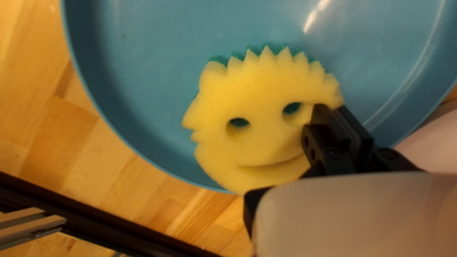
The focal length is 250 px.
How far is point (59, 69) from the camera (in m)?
0.173
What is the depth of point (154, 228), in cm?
25.7
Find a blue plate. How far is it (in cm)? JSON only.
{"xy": [143, 42], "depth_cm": 16.4}
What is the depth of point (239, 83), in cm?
14.1
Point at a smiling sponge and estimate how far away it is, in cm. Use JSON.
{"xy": [248, 114], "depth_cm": 15.1}
